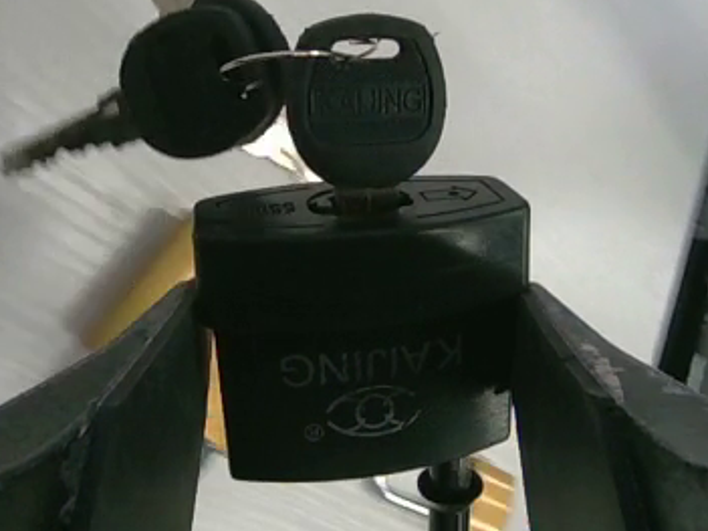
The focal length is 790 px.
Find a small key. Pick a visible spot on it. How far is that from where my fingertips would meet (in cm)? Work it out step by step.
Where the fingertips would meet: pixel (361, 292), depth ≈ 14.9 cm
Small key: pixel (368, 116), depth ≈ 12.7 cm
Forward = object depth − fingertip depth = 12.7 − 14.9 = -2.2 cm
Right of the fingertips ≈ 0.1 cm
Down from the fingertips ≈ -3.1 cm
Straight-line distance = √(forward² + right² + down²) = √((-2.2)² + 0.1² + (-3.1)²) = 3.8 cm
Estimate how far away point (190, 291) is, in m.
0.13
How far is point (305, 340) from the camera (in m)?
0.12
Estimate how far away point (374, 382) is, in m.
0.13
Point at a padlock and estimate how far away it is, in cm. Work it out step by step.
Location: (364, 328)
Opposite edges: (360, 216), (376, 476)
Span in the image = √((376 − 360)² + (476 − 216)²) = 260 px
Real span ≈ 4.5 cm
Depth = focal length × real span / span in the image = 790 × 4.5 / 260 = 13.7 cm
